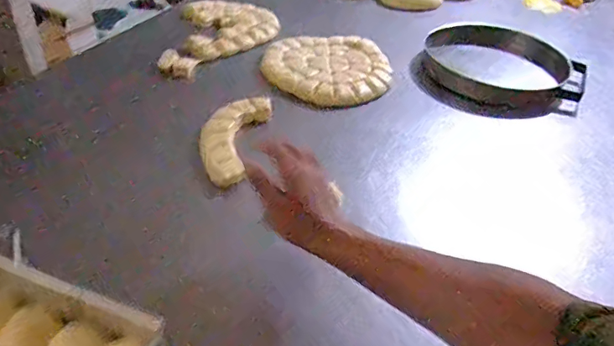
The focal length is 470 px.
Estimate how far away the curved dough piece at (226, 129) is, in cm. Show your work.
Opposite edges: (261, 96), (221, 188)
Real size ≈ 16.9 cm
Apparent size = √((261 - 221)² + (188 - 96)²) = 100 px
Distance from the camera = focal length · real size / apparent size = 470 · 16.9 / 100 = 79.4 cm
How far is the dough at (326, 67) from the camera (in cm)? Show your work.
Opposite edges: (260, 71), (393, 71)
Real size ≈ 28.4 cm
Apparent size = 393 - 260 = 133 px
Distance from the camera = focal length · real size / apparent size = 470 · 28.4 / 133 = 100.4 cm
